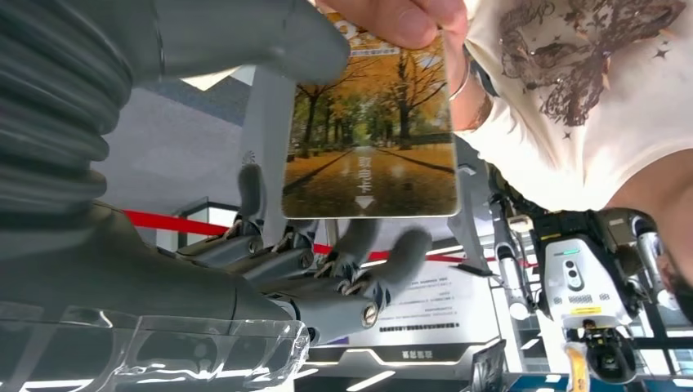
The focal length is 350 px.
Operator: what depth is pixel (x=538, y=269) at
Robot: Roughly 1.718 meters.
